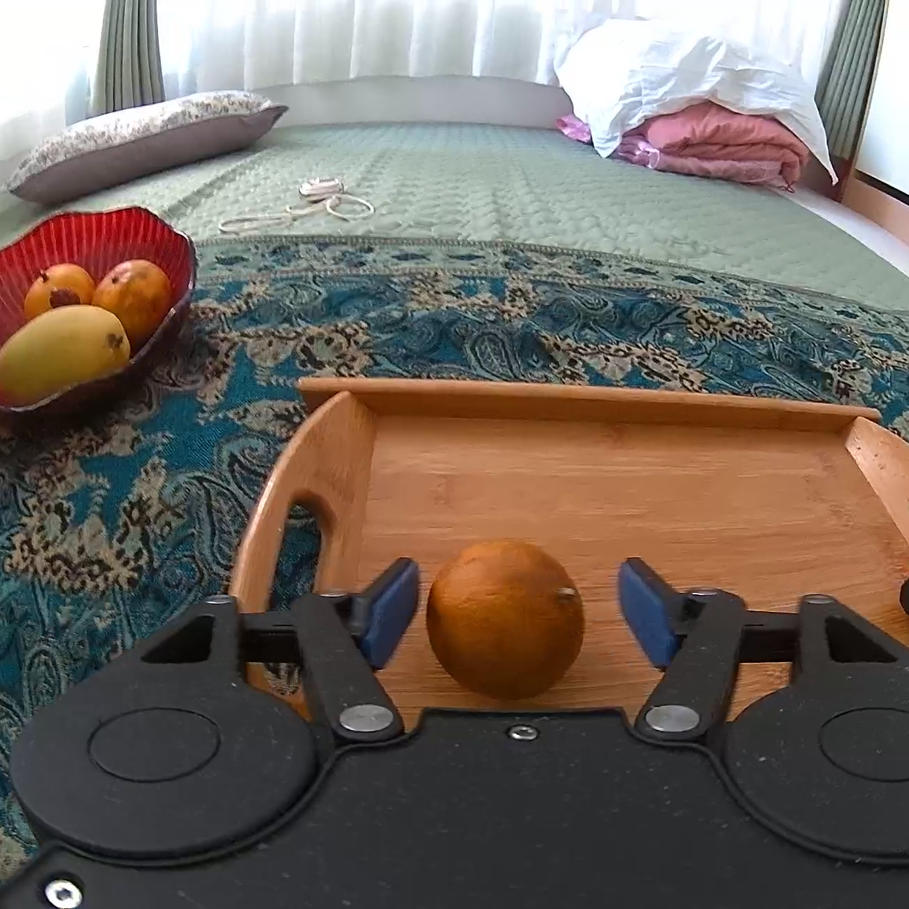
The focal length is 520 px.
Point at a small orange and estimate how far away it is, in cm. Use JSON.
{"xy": [503, 604], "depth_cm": 13.1}
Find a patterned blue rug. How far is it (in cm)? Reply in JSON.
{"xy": [96, 531], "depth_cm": 18.6}
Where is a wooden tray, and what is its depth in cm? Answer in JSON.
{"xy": [763, 500], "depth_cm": 25.4}
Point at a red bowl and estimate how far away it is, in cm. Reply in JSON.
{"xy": [96, 241], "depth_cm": 29.5}
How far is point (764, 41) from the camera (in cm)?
114.6
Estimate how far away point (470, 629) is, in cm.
13.0
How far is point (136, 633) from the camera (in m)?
0.155
